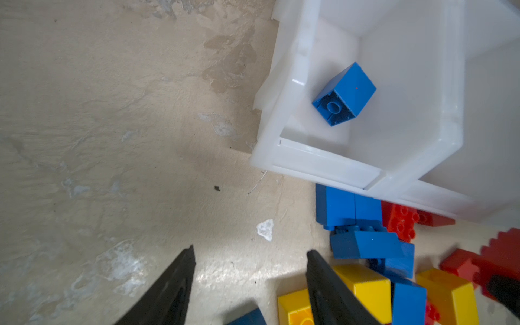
Which way should I slide the picture under the crop box to centre the blue lego at <342, 99>, right or left? Answer: left
If the yellow brick at <450, 291> were nudged slightly to the right from the camera's view, would the yellow brick at <450, 291> and the blue lego at <342, 99> end up further apart or closer together? Answer: further apart
If the yellow brick at <450, 291> drifted to the right in the image, would it gain clearance from the blue brick at <334, 201>? Answer: yes
If the gripper must move toward the blue brick at <334, 201>, should it shift right or left in the camera image? Answer: right
